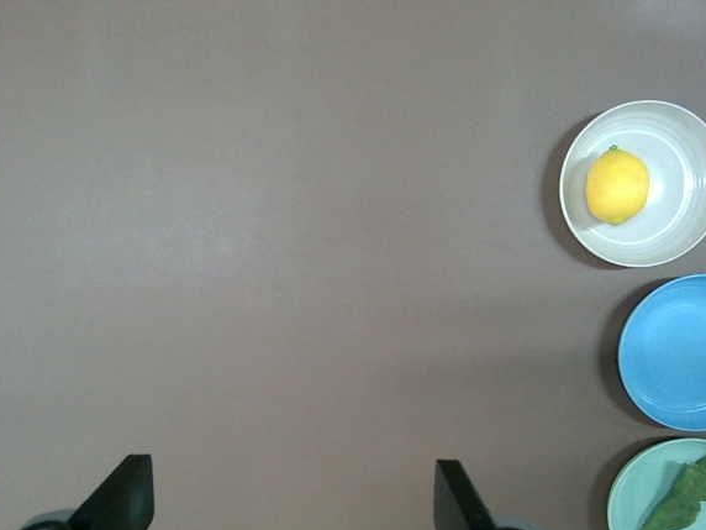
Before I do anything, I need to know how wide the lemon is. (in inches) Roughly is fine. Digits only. 3
